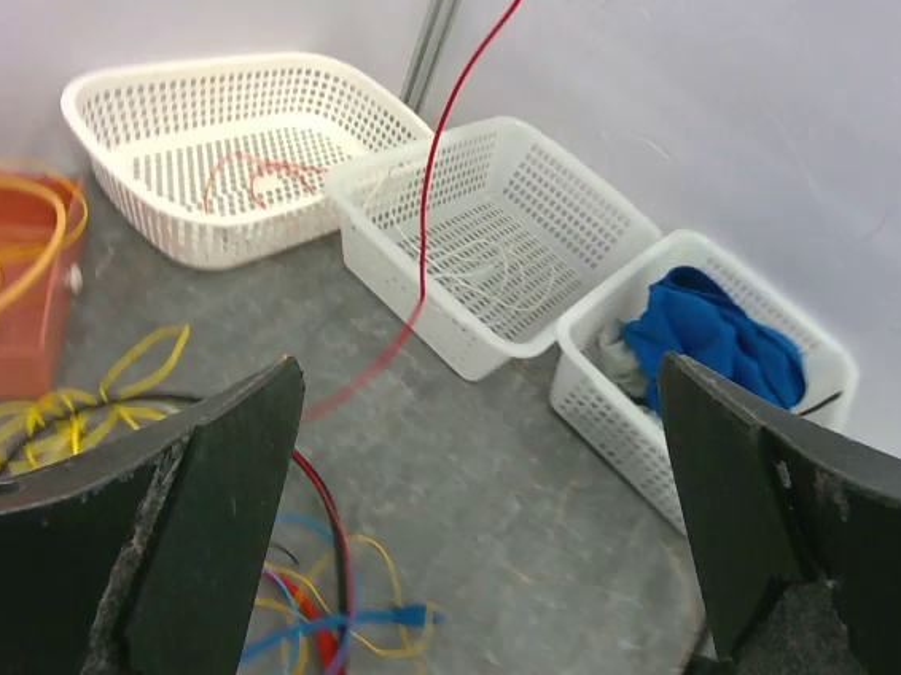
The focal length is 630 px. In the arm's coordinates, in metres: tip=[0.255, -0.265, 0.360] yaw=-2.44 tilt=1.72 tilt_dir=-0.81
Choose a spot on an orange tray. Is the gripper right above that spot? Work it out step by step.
Orange tray: pixel (11, 365)
Where the gripper would land: below the picture
Offset right in the picture ≈ -0.230 m
Offset up in the picture ≈ 0.181 m
Picture right, in the arm's axes = (cos(yaw), sin(yaw)) = (cos(-2.44), sin(-2.44)) = (-0.764, -0.645)
Picture up, in the arm's axes = (-sin(yaw), cos(yaw)) = (0.645, -0.764)
Move = offset right * picture right + offset up * picture up = -0.230 * (-0.764, -0.645) + 0.181 * (0.645, -0.764) = (0.292, 0.010) m
New position = tip + move = (0.255, -0.265) + (0.292, 0.010) = (0.547, -0.255) m
Distance to move = sqrt(0.292^2 + 0.010^2) = 0.292 m
Lined up (within 0.02 m)? 0.292 >= 0.02, so no
